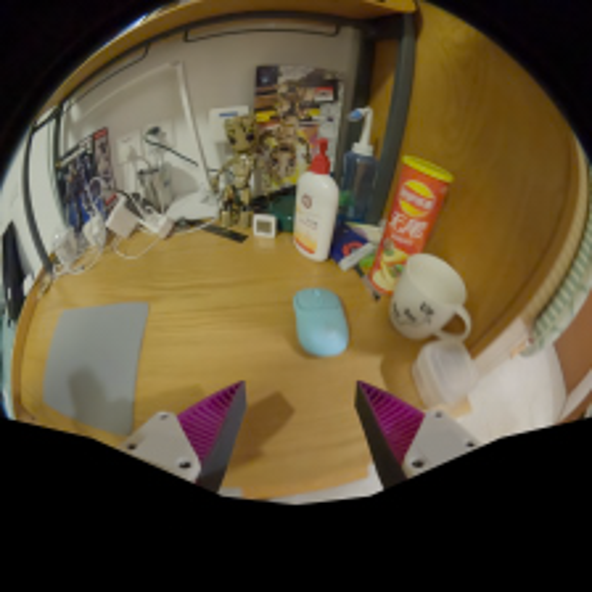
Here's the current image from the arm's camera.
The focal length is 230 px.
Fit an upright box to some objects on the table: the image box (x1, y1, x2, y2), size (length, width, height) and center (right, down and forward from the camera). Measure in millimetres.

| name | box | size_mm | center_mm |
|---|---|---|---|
| clear plastic container | [412, 341, 478, 407] | [88, 84, 44] | [191, 104, 240] |

